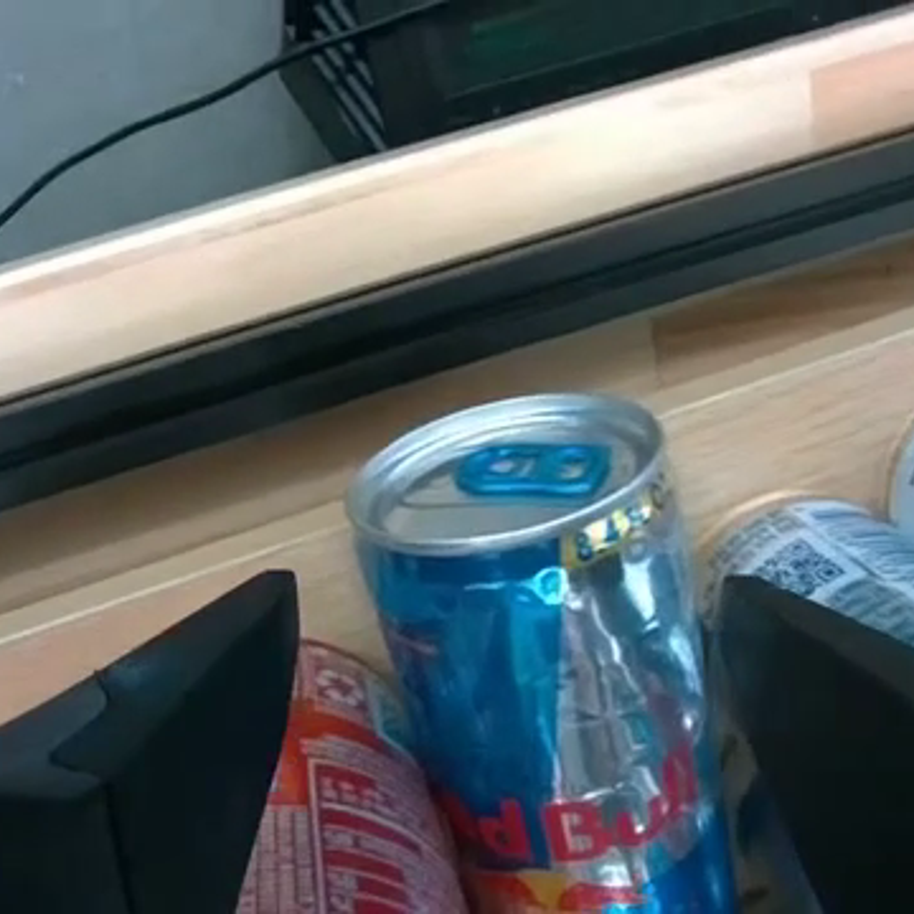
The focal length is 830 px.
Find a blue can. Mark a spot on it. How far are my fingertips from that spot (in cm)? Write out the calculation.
Where the fingertips would meet: at (512, 609), depth ≈ 11.0 cm
Blue can: at (544, 663), depth ≈ 12.0 cm
Forward = object depth − fingertip depth = 12.0 − 11.0 = 1.0 cm
Right of the fingertips ≈ 0.6 cm
Down from the fingertips ≈ 1.0 cm
Distance = √(forward² + right² + down²) = √(1.0² + 0.6² + 1.0²) = 1.5 cm
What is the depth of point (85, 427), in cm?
17.1
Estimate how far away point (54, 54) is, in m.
0.852
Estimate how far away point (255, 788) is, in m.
0.088
